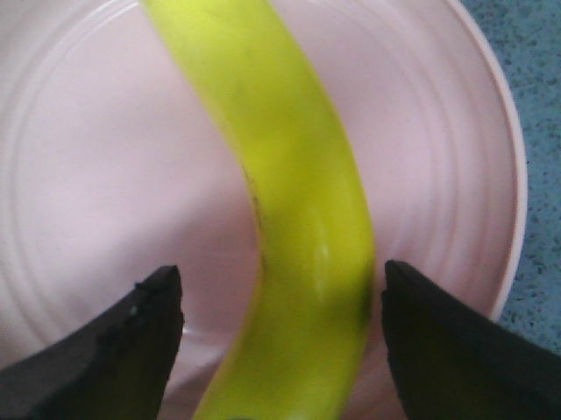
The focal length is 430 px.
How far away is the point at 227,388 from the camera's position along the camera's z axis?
11.6cm

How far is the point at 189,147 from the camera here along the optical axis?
0.161 meters

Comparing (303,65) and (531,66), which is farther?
(531,66)

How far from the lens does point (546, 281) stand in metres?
0.162

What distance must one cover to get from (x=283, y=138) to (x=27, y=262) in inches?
3.94

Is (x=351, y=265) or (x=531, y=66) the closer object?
(x=351, y=265)

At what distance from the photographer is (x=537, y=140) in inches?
6.58

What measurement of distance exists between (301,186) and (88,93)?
0.093m

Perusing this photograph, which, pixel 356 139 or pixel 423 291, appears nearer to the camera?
pixel 423 291

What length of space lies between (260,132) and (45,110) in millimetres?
86

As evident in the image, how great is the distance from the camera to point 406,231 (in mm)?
161

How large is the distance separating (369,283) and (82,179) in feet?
0.351

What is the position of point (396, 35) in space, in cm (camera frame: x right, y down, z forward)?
(4.2, -5.7, 15.9)

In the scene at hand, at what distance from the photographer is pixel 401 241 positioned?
160mm

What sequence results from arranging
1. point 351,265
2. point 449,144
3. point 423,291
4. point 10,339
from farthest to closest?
1. point 449,144
2. point 10,339
3. point 351,265
4. point 423,291

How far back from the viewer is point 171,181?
15.9 cm

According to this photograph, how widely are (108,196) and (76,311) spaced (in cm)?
4.1

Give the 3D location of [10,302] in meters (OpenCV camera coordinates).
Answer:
(-0.089, 0.036, 0.143)

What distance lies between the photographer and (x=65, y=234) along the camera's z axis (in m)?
0.154

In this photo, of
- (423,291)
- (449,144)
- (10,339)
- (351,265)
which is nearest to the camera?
(423,291)

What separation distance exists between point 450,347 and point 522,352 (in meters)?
0.012

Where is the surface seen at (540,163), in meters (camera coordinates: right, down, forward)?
(0.099, -0.011, 0.166)

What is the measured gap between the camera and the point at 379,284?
6.21 inches
